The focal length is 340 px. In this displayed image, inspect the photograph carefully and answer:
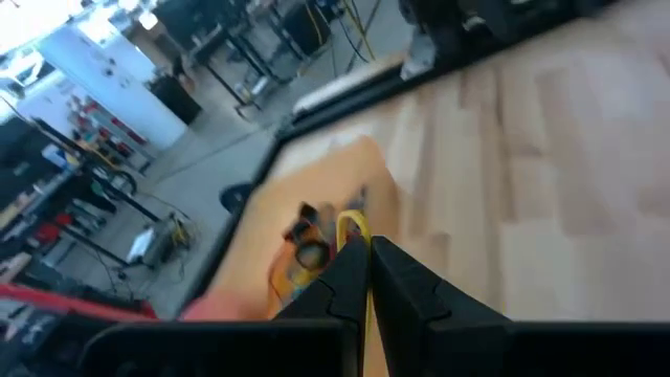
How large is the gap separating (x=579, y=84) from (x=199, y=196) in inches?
145.85

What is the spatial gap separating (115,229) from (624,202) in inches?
196.25

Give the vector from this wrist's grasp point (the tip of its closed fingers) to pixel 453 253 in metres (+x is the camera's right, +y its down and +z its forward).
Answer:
(0.088, 0.034, 0.177)

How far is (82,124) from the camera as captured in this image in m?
4.569

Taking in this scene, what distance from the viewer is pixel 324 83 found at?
11.889 ft

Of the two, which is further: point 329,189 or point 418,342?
point 329,189

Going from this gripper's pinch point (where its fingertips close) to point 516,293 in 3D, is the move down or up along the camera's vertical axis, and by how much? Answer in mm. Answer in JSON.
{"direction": "down", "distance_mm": 52}

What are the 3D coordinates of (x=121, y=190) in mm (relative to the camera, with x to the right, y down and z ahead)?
(-2089, -16, 3254)

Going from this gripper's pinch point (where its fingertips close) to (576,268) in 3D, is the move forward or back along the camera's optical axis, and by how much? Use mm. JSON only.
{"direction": "forward", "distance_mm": 114}

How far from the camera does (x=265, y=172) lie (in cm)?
63.1

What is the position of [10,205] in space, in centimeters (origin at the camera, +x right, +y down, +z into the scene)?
(-250.5, 10.8, 257.2)

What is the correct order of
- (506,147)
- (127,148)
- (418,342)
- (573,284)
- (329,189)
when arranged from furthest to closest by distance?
1. (127,148)
2. (329,189)
3. (506,147)
4. (573,284)
5. (418,342)

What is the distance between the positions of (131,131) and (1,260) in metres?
2.791

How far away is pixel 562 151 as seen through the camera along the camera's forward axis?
288mm

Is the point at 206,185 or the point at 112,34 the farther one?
the point at 112,34

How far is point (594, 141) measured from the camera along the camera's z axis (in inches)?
10.87

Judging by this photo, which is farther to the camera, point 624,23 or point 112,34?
point 112,34

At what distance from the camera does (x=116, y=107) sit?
4.721 metres

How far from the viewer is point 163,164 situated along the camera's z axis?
523.5 centimetres

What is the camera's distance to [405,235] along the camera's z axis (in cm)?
33.4

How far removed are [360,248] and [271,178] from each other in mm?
539

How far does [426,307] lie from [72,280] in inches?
122.79

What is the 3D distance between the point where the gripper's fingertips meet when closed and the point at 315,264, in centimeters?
25.0

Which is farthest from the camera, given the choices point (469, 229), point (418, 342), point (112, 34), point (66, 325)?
point (112, 34)

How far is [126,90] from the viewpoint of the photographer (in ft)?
15.545

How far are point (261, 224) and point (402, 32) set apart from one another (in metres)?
3.199

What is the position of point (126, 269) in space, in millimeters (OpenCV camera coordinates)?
(-2121, 780, 3366)
